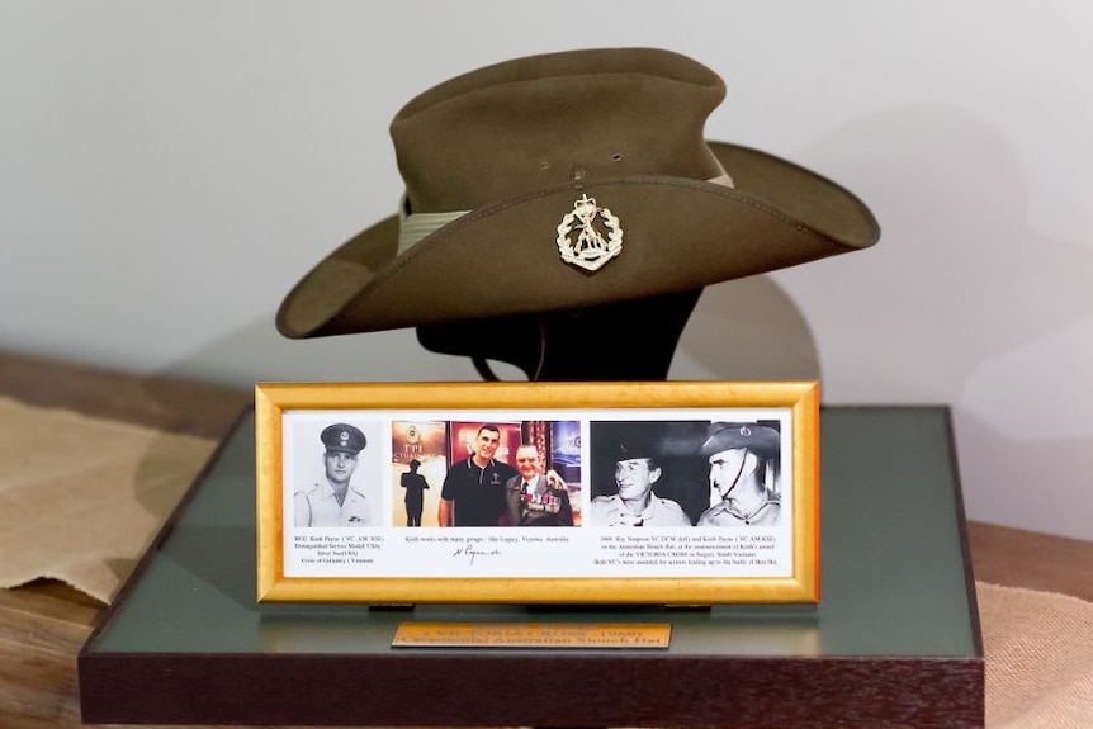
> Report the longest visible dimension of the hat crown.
My estimate is 0.20 m.
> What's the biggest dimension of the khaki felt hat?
Maybe 0.35 m.
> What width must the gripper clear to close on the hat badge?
About 0.04 m.
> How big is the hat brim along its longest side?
close to 0.34 m
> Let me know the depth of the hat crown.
Roughly 1.42 m.
